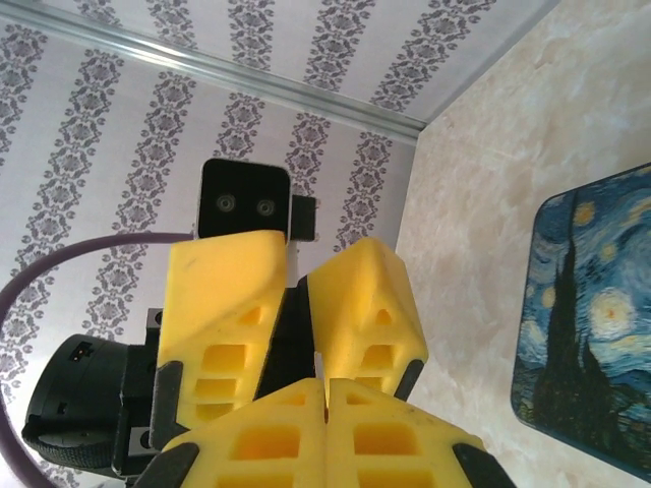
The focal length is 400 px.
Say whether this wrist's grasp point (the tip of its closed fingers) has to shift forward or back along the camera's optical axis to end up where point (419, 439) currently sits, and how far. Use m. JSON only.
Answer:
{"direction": "back", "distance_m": 0.028}

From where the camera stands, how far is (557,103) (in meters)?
0.37

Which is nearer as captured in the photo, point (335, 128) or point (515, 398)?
point (515, 398)

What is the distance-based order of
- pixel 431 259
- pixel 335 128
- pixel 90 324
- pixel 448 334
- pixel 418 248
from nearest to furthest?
pixel 448 334
pixel 431 259
pixel 418 248
pixel 90 324
pixel 335 128

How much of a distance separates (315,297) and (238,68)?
72.7 cm

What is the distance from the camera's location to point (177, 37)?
71.2cm

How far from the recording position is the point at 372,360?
0.12 meters

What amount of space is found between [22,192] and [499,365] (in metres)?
0.80

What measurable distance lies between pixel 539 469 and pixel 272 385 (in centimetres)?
24.4

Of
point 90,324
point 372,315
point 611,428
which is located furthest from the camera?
point 90,324

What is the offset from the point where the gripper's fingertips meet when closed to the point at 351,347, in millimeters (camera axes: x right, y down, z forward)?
(6, -8, 17)

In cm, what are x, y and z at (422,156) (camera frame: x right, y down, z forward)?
(17.4, -16.6, 71.9)

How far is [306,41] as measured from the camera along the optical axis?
2.111 feet

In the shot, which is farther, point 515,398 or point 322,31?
point 322,31

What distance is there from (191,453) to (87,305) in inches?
29.74

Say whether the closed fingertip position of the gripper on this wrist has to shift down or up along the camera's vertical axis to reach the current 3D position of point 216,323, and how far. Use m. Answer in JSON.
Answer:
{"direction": "up", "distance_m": 0.018}

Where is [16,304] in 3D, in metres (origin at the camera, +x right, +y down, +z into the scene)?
(-0.533, 0.097, 0.682)

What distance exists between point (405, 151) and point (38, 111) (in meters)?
0.69

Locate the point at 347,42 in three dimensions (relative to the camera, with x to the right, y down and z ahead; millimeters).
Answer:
(34, -323, 623)

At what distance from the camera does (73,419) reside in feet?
0.63

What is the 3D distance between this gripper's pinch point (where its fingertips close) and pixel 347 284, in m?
0.04

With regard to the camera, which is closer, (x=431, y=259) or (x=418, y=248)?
(x=431, y=259)

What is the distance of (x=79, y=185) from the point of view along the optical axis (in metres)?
0.72

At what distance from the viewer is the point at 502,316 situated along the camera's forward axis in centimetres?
37.5

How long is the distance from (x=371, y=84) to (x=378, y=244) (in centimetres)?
68.8

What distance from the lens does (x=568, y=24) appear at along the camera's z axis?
38.5cm

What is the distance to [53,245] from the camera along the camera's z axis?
700 mm
